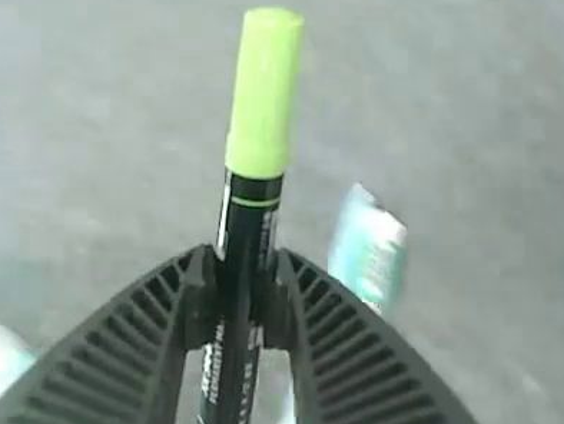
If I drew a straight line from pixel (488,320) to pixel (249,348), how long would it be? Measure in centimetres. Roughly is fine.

I get 23 centimeters.

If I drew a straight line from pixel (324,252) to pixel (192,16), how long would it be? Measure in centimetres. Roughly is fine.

I get 18 centimeters.

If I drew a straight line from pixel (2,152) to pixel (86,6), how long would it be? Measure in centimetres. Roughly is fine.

I get 12 centimeters.

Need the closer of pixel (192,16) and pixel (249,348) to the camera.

Pixel (249,348) is nearer.

